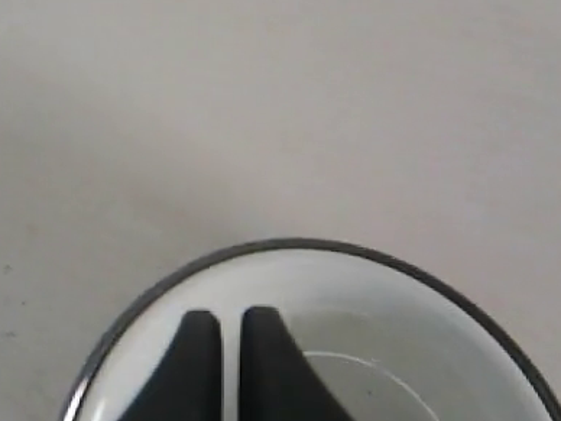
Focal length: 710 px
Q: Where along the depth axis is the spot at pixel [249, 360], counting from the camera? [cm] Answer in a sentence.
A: It's about 9.8 cm away.
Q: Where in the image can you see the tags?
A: I'd need a view that shows the tags, and this one doesn't.
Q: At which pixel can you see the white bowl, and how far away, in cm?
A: [421, 408], 21.3 cm
